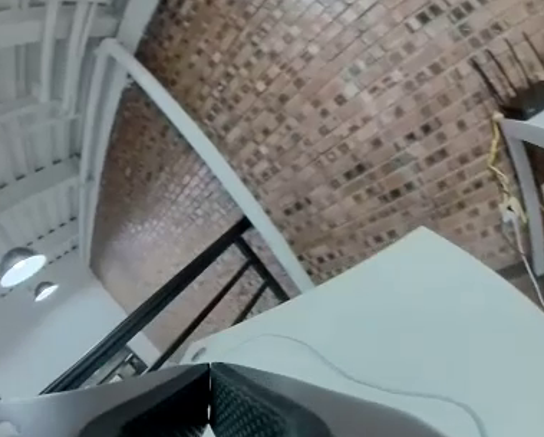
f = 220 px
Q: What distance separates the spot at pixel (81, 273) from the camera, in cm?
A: 361
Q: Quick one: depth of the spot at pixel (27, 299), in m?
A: 2.42
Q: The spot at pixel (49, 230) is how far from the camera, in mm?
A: 2467
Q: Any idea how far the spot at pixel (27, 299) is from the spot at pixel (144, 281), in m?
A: 3.21
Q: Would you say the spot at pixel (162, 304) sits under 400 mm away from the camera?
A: No.
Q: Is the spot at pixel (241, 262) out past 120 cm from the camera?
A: Yes.
